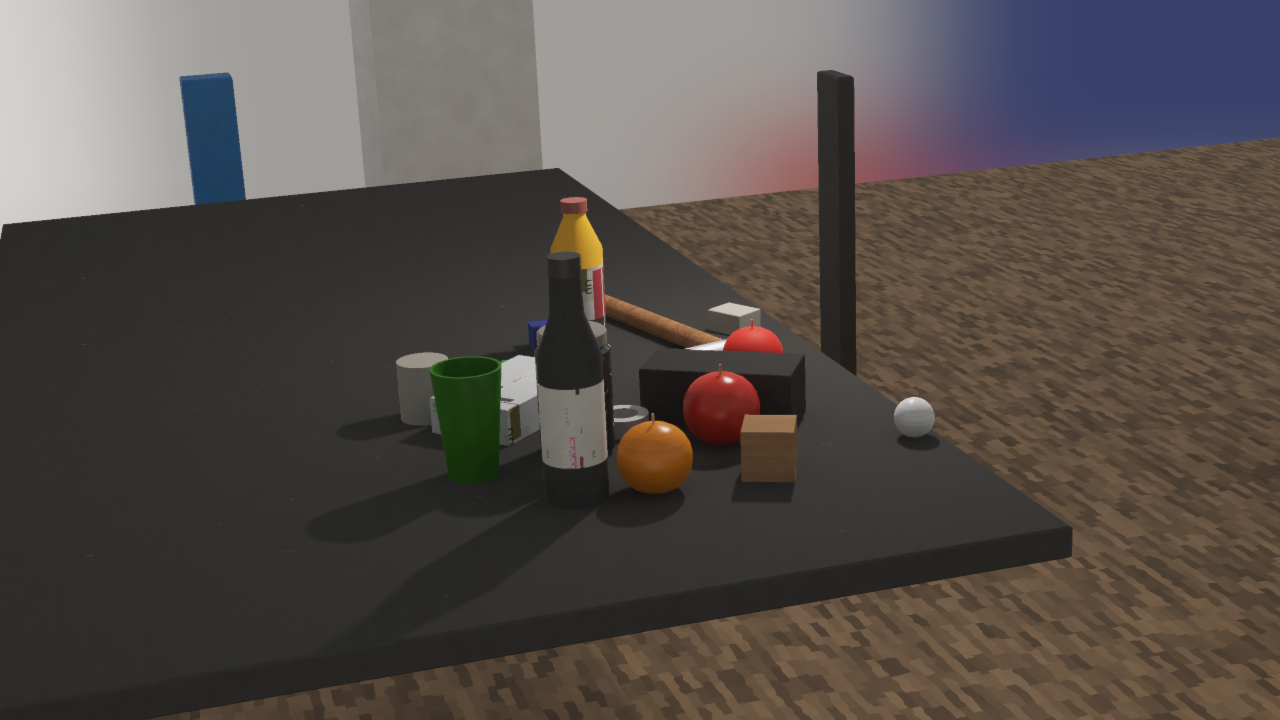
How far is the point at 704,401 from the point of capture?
68.58 inches

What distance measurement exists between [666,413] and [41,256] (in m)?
1.275

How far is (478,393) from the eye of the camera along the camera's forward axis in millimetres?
1670

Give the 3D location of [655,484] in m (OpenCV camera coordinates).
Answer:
(0.014, 0.114, 1.631)

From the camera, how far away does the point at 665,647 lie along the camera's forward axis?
10.383 ft

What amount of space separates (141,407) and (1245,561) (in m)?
2.251

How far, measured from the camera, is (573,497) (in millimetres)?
1626

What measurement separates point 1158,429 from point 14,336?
271.9 centimetres

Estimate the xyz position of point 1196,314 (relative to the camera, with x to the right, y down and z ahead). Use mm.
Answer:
(1550, -127, 4978)

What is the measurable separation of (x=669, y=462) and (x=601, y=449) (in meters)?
0.063

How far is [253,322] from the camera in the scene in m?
2.282

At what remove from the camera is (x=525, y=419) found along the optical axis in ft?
5.960

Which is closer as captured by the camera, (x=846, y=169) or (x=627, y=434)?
(x=627, y=434)

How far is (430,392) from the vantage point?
6.110ft

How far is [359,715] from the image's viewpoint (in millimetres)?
2975

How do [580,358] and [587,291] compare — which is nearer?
[580,358]

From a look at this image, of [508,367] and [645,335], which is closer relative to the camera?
[508,367]

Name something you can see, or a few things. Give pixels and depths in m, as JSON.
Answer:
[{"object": "cylinder", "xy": [416, 386], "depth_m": 1.859}, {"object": "cup", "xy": [469, 416], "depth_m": 1.676}]
